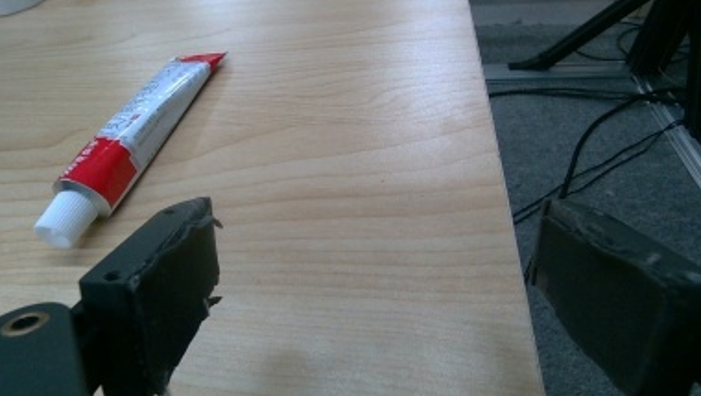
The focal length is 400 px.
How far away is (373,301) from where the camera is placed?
12.4cm

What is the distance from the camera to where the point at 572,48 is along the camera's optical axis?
44.28 inches

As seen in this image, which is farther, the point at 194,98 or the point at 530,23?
the point at 530,23

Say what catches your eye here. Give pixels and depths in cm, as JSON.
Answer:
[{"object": "tube", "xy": [130, 137], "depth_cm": 16.2}]

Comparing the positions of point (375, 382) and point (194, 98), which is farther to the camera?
point (194, 98)

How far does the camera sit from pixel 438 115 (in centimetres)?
17.8

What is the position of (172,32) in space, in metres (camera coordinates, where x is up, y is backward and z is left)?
(0.108, -0.257, 0.116)

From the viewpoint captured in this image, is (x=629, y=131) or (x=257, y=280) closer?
(x=257, y=280)

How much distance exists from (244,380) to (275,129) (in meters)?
0.11

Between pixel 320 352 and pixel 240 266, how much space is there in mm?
42

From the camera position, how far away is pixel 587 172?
3.039ft

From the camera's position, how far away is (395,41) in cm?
22.2

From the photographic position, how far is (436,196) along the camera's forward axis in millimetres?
148

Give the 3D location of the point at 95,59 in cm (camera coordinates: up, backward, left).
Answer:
(8.6, -24.3, 15.8)

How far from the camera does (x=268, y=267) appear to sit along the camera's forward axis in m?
0.14

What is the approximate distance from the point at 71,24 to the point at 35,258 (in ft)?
0.71

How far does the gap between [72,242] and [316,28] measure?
6.88 inches

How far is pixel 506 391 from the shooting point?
0.342 ft
